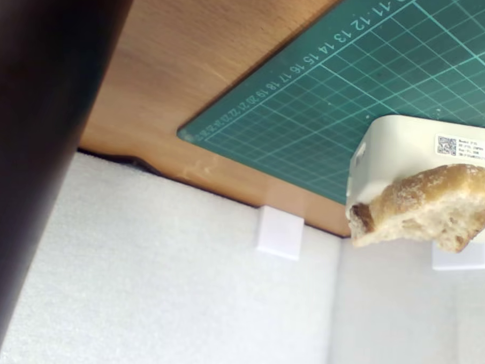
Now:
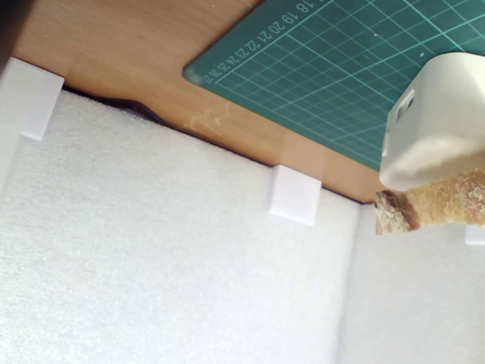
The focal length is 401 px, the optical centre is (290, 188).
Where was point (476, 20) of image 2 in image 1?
[402, 93]
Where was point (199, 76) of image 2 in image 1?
[191, 136]
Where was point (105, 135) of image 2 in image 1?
[107, 187]
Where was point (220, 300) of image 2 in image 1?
[213, 333]
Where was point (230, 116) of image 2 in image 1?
[218, 166]
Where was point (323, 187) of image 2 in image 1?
[305, 224]
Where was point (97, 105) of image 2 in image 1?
[100, 162]
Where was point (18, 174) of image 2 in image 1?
hidden
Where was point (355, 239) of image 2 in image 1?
[338, 271]
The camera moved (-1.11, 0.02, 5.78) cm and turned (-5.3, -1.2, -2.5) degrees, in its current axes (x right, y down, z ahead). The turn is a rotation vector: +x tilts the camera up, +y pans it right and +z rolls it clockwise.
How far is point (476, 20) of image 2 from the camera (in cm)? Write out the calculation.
In image 1: (402, 93)
Lens distortion: small
Corrected for the turn = (402, 93) rotated by (5.3, 1.2, 2.5) degrees = (419, 57)
Shift in x = 419 − 476 = -57 px
Pixels from centre = 419 − 290 = 129 px
Depth = (focal length × move right − pixels from centre × move ahead) / shift = (401 × (-1.11) − 129 × 5.78) / (-57) = (-445.11 − 745.62) / (-57) = -1190.73 / (-57) = 20.9 cm
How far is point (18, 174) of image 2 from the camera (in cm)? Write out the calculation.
In image 1: hidden, so can't triangulate
Estimated depth ≈ 38.1 cm
